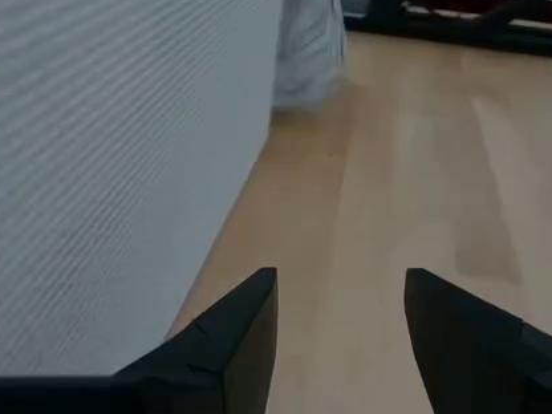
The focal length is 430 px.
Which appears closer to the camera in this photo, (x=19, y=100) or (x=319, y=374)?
(x=19, y=100)

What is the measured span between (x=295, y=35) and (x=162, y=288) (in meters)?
0.259

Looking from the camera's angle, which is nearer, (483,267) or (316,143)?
(483,267)

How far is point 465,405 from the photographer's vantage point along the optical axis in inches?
2.92

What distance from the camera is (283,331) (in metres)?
0.231

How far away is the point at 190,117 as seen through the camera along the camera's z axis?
0.657ft

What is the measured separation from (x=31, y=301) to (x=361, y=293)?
17.9cm

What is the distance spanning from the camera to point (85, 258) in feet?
0.461

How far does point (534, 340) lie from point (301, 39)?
13.99 inches

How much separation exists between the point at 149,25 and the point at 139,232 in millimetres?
77

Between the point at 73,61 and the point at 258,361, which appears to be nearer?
the point at 258,361

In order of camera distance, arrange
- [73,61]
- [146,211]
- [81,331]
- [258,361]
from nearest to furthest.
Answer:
1. [258,361]
2. [73,61]
3. [81,331]
4. [146,211]

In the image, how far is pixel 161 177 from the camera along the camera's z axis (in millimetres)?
183

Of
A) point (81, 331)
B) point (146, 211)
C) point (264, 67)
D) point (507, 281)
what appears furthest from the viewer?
point (264, 67)

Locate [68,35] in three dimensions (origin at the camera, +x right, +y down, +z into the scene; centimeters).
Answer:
(-5.1, -4.2, 11.0)

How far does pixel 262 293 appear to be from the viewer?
0.088 meters

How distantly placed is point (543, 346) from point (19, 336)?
123mm

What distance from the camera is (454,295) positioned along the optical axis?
0.086m

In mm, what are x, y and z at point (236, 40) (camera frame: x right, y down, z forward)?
(-21, -92, 242)

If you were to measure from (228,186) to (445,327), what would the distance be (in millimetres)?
220

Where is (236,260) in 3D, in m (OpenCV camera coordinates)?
(-0.024, 0.033, 0.269)

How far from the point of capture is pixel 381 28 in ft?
2.057

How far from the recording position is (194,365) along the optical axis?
6.1 centimetres
